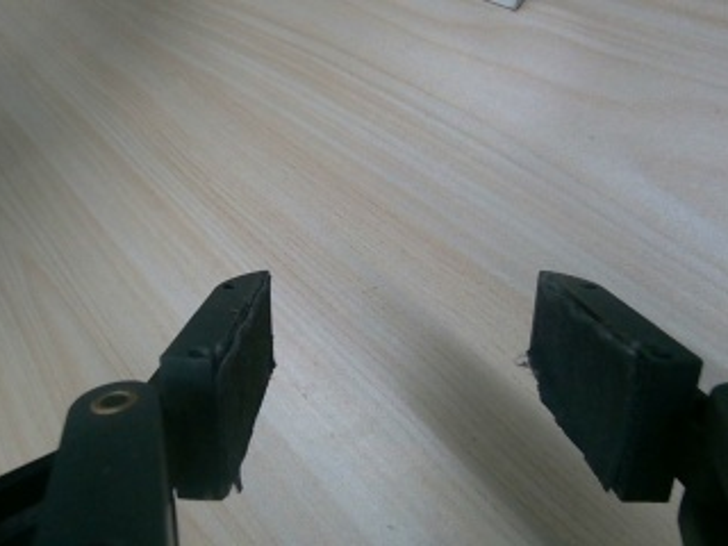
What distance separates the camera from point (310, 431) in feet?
0.515

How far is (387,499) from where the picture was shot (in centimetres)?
14.3

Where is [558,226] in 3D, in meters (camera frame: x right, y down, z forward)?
(0.059, -0.014, 0.151)

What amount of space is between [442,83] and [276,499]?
0.505ft

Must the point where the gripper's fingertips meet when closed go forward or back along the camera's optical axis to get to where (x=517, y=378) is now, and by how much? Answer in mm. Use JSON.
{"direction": "forward", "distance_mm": 29}

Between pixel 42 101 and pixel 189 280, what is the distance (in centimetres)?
16.5

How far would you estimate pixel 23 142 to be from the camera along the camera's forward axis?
0.262 m

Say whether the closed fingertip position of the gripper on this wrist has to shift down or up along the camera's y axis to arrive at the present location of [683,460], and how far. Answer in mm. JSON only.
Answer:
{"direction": "down", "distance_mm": 18}

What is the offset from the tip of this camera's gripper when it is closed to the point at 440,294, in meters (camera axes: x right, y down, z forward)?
(0.017, -0.002, 0.044)

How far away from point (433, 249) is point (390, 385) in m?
0.046

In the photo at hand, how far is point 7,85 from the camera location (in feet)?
0.939

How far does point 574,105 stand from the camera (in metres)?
0.161

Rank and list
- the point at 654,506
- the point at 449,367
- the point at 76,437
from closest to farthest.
1. the point at 76,437
2. the point at 654,506
3. the point at 449,367

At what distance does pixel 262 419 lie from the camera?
0.538 ft

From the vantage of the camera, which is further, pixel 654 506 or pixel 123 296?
pixel 123 296

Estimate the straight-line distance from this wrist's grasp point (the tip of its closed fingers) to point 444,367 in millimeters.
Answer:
45

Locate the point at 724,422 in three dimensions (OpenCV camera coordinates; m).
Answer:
(0.046, 0.019, 0.063)

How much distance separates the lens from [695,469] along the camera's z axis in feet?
0.223

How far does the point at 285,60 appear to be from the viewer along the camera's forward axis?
0.213m

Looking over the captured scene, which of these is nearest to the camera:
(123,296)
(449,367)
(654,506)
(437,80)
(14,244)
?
(654,506)

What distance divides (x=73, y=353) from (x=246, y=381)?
0.509ft

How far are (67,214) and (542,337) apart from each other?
225mm

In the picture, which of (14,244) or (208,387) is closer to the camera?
(208,387)

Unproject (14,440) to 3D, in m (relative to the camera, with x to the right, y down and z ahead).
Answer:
(-0.143, 0.068, 0.198)

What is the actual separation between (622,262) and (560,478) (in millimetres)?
62

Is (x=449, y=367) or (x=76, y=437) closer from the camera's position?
(x=76, y=437)

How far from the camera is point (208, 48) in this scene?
0.234 metres
